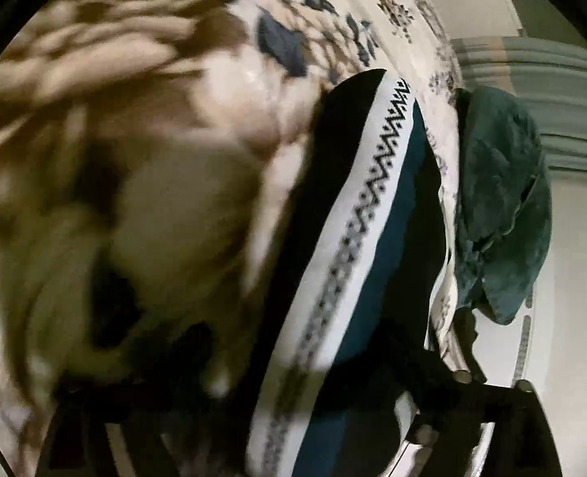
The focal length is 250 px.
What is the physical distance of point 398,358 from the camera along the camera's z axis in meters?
0.081

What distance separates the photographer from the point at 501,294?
22.84 inches

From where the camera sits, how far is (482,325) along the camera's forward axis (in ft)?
2.396

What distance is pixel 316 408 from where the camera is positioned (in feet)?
0.249

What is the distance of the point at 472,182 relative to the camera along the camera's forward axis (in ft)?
1.585

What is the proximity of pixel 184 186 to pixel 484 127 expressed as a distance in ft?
2.341

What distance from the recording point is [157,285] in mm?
79

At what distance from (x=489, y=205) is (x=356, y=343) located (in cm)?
59.1

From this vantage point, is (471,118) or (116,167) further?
(471,118)

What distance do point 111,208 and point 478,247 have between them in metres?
0.721

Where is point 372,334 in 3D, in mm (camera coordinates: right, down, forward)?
(31, 37, 89)

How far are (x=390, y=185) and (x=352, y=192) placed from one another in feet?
0.057

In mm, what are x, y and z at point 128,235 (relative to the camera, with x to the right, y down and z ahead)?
(-55, -2, 70)

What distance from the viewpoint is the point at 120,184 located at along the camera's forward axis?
6.7 centimetres

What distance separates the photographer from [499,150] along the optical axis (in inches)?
17.10

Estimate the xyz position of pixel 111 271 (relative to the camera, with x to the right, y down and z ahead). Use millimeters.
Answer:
(-60, 10, 67)

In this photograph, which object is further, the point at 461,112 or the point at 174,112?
the point at 461,112

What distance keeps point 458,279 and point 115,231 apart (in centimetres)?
71.0

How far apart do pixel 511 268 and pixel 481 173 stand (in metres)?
0.331

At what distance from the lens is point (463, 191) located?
0.506m
